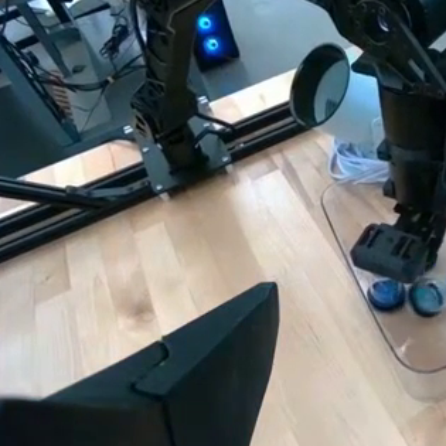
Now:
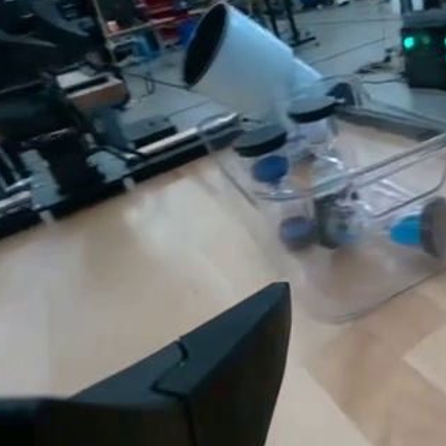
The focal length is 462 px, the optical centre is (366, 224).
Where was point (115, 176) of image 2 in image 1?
[218, 161]
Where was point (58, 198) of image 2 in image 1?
[173, 181]
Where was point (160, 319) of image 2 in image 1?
[293, 358]
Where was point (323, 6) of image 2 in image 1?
out of view
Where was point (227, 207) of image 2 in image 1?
[324, 231]
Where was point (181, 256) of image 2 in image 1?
[296, 287]
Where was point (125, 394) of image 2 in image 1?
on the gripper
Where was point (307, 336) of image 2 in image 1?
[403, 407]
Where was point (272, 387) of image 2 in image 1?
on the gripper
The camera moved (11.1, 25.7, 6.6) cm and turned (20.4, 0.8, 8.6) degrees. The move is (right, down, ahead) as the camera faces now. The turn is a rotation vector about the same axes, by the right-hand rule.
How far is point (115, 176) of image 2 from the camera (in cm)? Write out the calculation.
Same point in image 1: (218, 161)
Lens distortion: small
With the camera's turn undone = (218, 161) rotated by (-20.4, -0.8, -8.6) degrees = (212, 351)
Shift in y = 351 - 176 = 175 px
Pixels from centre = 351 - 224 = 127 px
Depth = (focal length * move down - pixels from centre * move ahead) / shift = (462 * 25.7 - 127 * 6.6) / 175 = (11873.4 - 838.2) / 175 = 11035.2 / 175 = 63.1 cm
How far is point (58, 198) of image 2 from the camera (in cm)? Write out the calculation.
Same point in image 1: (173, 181)
Lens distortion: small
With the camera's turn undone = (173, 181) rotated by (-20.4, -0.8, -8.6) degrees = (165, 380)
Shift in y = 380 - 198 = 182 px
Pixels from centre = 380 - 224 = 156 px
Depth = (focal length * move down - pixels from centre * move ahead) / shift = (462 * 25.7 - 156 * 6.6) / 182 = (11873.4 - 1029.6) / 182 = 10843.8 / 182 = 59.6 cm
